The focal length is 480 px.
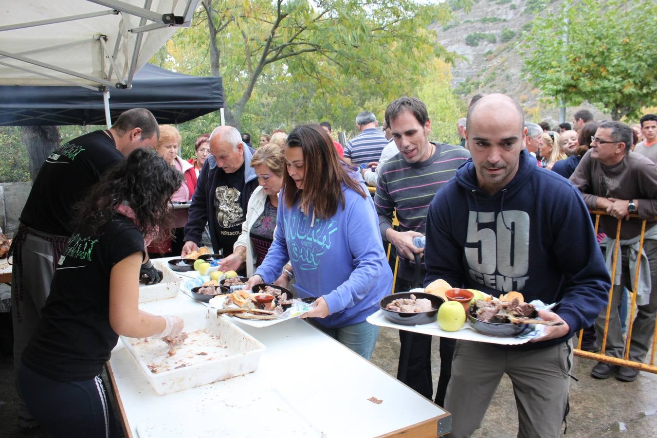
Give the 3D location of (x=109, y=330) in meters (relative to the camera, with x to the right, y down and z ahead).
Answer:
(-0.84, 0.43, 1.83)

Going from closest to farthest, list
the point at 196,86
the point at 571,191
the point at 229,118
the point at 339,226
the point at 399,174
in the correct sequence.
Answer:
the point at 571,191 → the point at 339,226 → the point at 399,174 → the point at 196,86 → the point at 229,118

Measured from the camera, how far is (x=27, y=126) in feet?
26.0

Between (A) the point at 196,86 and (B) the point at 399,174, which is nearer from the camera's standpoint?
(B) the point at 399,174

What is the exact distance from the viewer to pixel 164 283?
3020 millimetres

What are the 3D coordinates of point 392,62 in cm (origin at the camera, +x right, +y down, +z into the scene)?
(166, -410, 1249)

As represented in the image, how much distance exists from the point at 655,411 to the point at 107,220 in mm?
3857

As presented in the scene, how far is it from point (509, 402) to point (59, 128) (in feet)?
31.3

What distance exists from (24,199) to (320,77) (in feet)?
25.8

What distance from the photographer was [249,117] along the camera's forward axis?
21141 mm

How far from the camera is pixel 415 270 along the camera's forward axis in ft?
10.2

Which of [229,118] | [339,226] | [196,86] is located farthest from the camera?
[229,118]

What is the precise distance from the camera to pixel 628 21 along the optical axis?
13.9m

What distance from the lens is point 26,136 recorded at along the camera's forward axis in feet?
26.6

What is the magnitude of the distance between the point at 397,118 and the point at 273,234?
1.13 m

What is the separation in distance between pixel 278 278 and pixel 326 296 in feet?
2.66

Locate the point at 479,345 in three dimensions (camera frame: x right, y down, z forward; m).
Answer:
(0.63, 0.53, 2.00)

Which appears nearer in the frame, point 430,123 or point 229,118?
point 430,123

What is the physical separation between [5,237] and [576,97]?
14.1 meters

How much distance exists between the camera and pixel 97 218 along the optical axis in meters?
1.77

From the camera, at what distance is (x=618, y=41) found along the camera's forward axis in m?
13.4

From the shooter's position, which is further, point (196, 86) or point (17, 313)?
point (196, 86)

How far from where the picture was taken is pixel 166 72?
6535mm
